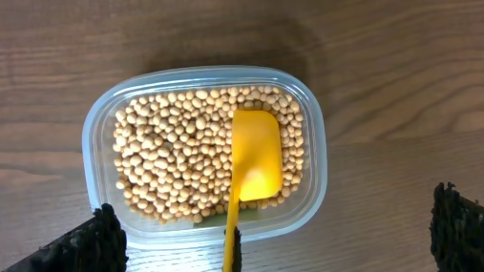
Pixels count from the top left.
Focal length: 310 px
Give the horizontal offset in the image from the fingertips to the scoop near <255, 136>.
Left by 0.8cm.
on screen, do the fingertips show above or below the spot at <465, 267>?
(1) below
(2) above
(2)
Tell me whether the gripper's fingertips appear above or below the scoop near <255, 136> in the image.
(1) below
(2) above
(1)
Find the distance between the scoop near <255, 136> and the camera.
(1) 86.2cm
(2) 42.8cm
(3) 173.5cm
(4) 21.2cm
(4)
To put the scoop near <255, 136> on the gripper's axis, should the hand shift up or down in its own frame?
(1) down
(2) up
(1)
